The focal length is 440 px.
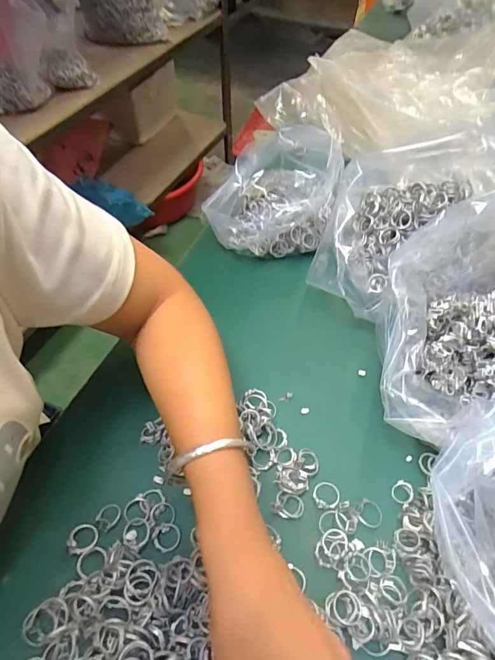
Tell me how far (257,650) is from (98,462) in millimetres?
210

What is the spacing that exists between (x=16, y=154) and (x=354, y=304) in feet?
1.07

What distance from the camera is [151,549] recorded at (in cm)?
32.7

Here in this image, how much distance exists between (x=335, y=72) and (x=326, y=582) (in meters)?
0.65

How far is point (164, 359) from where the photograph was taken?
321 mm

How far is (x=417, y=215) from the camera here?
46.6 centimetres

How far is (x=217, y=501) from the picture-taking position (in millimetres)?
257

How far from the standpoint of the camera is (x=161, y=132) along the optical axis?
1585 mm

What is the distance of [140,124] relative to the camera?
1.56m

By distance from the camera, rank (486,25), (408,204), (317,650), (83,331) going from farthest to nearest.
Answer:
(83,331) → (486,25) → (408,204) → (317,650)

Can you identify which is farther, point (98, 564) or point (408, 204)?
point (408, 204)

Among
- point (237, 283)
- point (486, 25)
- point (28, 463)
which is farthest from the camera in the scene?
point (486, 25)

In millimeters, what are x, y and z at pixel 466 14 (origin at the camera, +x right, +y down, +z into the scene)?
(385, -554, 767)

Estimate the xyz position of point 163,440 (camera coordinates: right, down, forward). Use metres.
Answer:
(-0.072, 0.096, 0.376)

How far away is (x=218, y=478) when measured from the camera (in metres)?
0.27

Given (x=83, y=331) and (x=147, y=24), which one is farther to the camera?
(x=83, y=331)

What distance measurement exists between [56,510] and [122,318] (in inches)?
6.25

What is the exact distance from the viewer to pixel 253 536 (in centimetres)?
24.8

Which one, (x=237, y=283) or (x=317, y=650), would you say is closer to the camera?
(x=317, y=650)

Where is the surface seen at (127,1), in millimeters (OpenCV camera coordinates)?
(-306, -838, 1113)

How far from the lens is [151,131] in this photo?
157.1cm

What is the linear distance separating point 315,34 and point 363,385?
8.073 feet

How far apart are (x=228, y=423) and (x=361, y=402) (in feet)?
0.53
